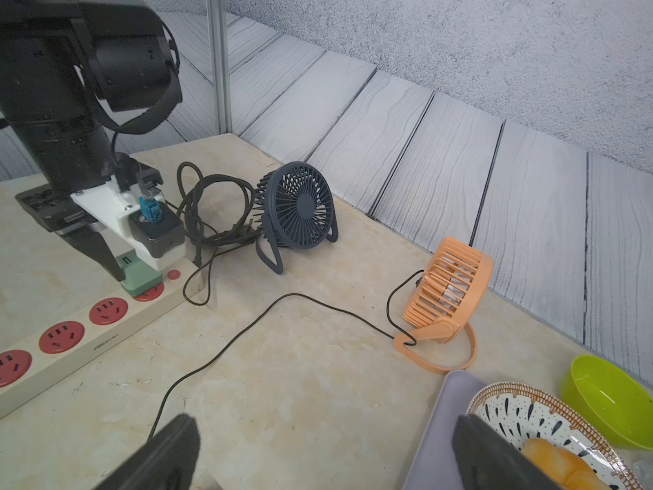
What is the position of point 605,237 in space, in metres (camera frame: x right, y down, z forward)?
(0.417, -0.011, 0.409)

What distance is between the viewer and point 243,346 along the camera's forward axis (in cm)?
34.3

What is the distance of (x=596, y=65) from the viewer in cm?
36.1

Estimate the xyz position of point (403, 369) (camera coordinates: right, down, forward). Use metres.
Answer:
(0.103, 0.157, 0.361)

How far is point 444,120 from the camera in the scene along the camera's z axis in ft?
1.569

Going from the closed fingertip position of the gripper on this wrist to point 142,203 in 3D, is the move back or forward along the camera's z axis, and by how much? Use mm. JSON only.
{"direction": "forward", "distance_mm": 139}

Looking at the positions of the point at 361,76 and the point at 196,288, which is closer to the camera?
the point at 196,288

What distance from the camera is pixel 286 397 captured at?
30.8 cm

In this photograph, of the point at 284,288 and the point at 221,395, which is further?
the point at 284,288

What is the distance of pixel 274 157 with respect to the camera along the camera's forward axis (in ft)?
2.348

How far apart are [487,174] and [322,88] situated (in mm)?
355

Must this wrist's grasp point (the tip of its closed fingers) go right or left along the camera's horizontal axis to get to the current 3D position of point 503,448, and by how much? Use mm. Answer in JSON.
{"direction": "right", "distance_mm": 47}

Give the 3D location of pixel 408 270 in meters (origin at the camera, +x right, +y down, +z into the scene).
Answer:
(0.151, 0.046, 0.503)

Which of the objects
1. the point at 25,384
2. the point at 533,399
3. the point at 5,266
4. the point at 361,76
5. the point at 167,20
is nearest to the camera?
the point at 25,384

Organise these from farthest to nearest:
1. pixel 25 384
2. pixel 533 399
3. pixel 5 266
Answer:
pixel 5 266 > pixel 533 399 > pixel 25 384

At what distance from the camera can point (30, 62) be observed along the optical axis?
0.622ft

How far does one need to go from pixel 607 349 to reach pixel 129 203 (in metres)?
0.705

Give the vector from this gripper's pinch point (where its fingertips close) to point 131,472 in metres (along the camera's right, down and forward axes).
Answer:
(-0.050, -0.004, -0.027)

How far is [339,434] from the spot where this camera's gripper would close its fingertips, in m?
0.242

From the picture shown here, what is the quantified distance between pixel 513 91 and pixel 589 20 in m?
0.093

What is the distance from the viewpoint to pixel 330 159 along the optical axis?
24.94 inches

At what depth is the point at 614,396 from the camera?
1.202ft

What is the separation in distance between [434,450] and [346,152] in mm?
512

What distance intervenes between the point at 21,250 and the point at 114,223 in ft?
0.958

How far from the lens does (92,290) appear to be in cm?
36.0

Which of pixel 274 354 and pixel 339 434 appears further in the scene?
pixel 274 354

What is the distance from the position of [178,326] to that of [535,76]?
1.902 feet
